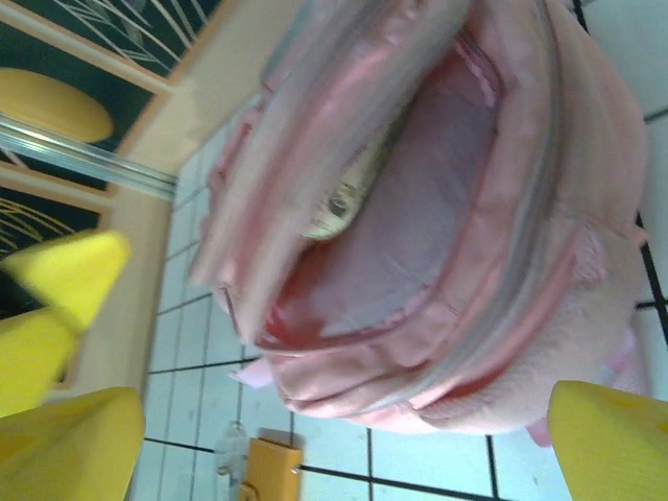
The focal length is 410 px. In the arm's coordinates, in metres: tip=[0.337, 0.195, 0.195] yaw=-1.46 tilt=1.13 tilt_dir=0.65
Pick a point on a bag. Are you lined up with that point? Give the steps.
Bag: at (481, 281)
Where the gripper would land if lowered vertically: (613, 420)
Error right in the image ~ -0.023 m
Error up in the image ~ 0.066 m
Image right, in the arm's axes = (cos(yaw), sin(yaw)) = (cos(-1.46), sin(-1.46)) = (0.111, -0.994)
Image up, in the arm's axes = (-sin(yaw), cos(yaw)) = (0.994, 0.111)
Move = error right * image right + error up * image up = -0.023 * (0.111, -0.994) + 0.066 * (0.994, 0.111) = (0.063, 0.030) m
Goal = tip + move = (0.337, 0.195) + (0.063, 0.030) = (0.400, 0.225) m
Length of the move = sqrt(0.063**2 + 0.030**2) = 0.070 m
Lined up (within 0.02 m)? 0.070 >= 0.02, so no
